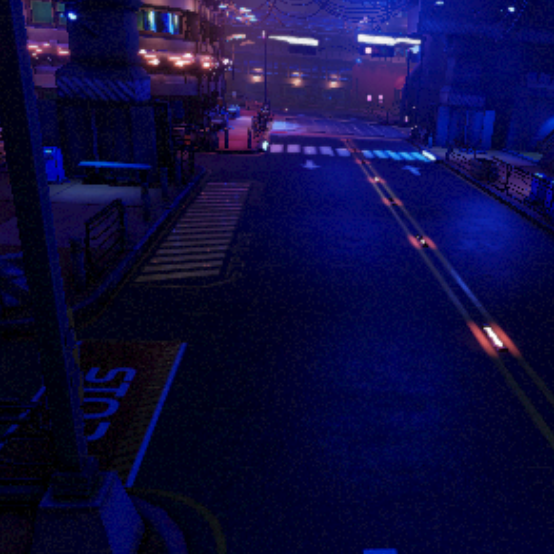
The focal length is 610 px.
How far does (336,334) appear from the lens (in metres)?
11.7

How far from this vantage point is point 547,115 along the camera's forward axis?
42714 millimetres

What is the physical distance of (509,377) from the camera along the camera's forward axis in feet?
32.6

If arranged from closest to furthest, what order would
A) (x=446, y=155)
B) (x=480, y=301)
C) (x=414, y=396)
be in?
(x=414, y=396) → (x=480, y=301) → (x=446, y=155)

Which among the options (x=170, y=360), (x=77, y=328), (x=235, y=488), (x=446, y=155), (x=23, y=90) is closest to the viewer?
(x=23, y=90)

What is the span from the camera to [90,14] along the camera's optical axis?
2439cm

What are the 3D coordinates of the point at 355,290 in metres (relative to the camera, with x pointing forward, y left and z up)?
(14.18, -1.89, -0.37)

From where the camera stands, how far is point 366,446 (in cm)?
800

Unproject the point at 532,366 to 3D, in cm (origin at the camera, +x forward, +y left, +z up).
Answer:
(1035, -464, -163)

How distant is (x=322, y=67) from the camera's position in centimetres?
8377

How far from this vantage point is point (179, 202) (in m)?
22.2

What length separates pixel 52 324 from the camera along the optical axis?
5.10 metres

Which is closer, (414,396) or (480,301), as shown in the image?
(414,396)

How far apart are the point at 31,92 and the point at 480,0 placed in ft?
139

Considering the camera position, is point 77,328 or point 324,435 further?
point 77,328

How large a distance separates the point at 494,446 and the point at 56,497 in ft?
18.1

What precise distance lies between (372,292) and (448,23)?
33.3 m

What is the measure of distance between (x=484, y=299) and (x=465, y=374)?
415 centimetres

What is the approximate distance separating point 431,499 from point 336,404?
2514 mm

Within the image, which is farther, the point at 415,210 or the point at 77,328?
the point at 415,210

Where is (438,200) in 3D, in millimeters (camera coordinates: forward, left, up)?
(25271, -6873, 3083)

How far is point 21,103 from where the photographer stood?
4616mm

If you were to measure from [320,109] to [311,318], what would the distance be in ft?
235
